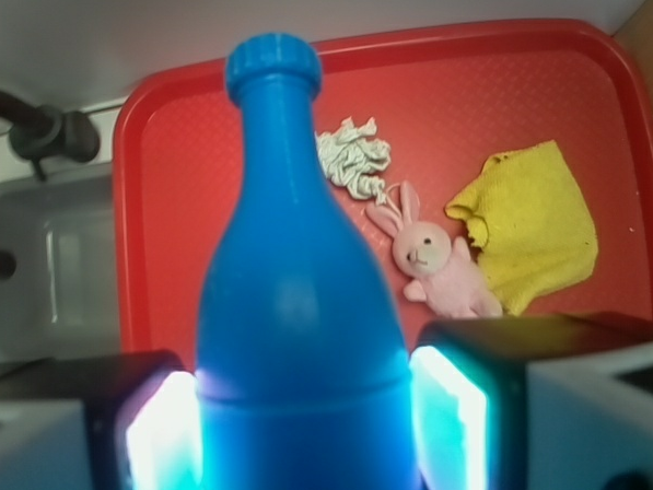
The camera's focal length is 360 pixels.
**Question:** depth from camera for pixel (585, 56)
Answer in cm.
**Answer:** Estimated at 25.8 cm.

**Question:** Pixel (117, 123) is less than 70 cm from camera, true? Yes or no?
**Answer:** yes

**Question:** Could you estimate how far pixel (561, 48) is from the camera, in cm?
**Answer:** 25.8 cm or so.

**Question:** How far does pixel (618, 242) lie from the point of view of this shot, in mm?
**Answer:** Somewhere near 249 mm.

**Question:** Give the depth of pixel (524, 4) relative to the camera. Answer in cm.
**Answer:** Close to 23.8 cm.

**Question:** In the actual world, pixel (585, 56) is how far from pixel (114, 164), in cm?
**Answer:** It's about 37.0 cm.

